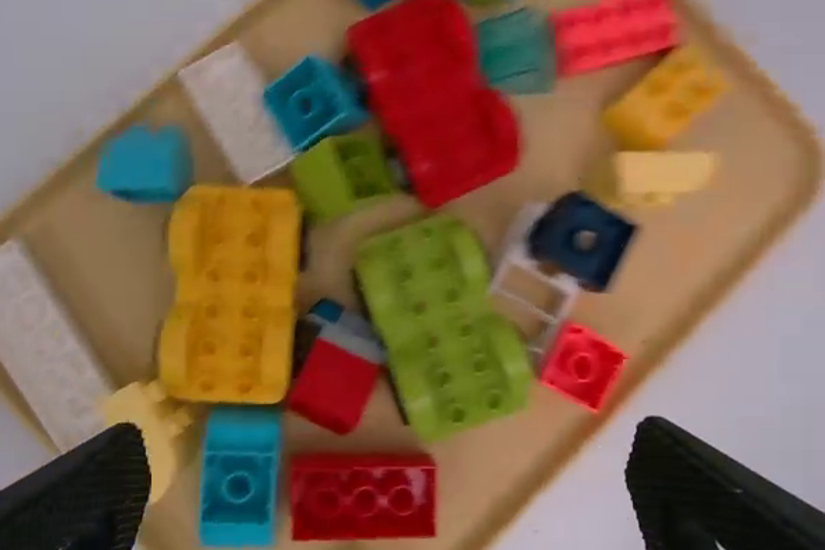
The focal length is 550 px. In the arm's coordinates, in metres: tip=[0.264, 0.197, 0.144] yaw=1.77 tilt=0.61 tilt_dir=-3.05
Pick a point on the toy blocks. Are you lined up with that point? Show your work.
Toy blocks: at (364, 497)
Spot straight below the gripper: (365, 380)
Error right in the image ≈ 0.000 m
Error up in the image ≈ -0.052 m
Image right, in the arm's axes = (cos(yaw), sin(yaw)) = (cos(1.77), sin(1.77)) = (-0.198, 0.980)
Image up, in the arm's axes = (-sin(yaw), cos(yaw)) = (-0.980, -0.198)
Move = error right × image right + error up × image up = 0.000 × (-0.198, 0.980) + (-0.052) × (-0.980, -0.198) = (0.051, 0.010) m
Target = tip + move = (0.264, 0.197) + (0.051, 0.010) = (0.315, 0.207) m
Length of the move = √(0.051² + 0.010²) = 0.052 m
Lined up (within 0.02 m)? 0.052 ≥ 0.02, so no
